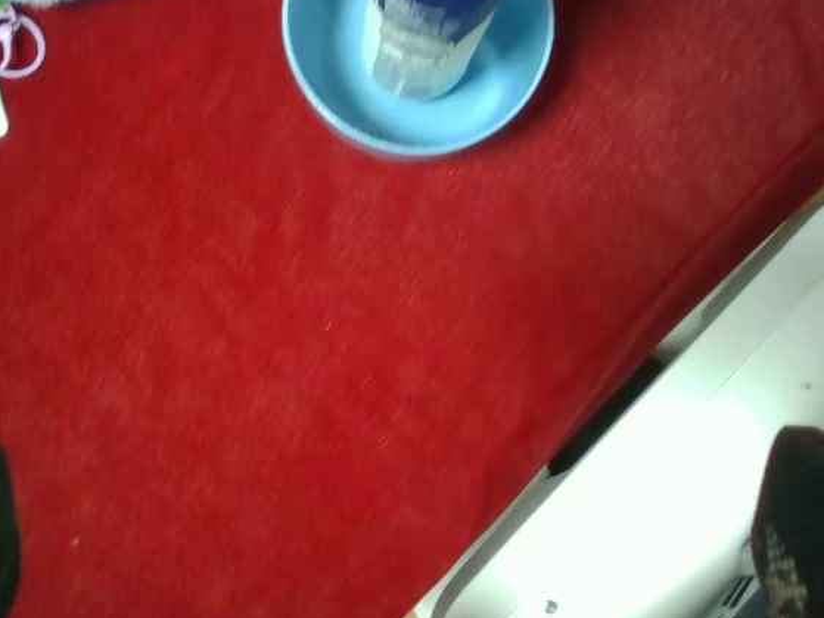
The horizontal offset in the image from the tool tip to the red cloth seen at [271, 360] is 4.4 cm left.
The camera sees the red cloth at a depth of 42.6 cm.
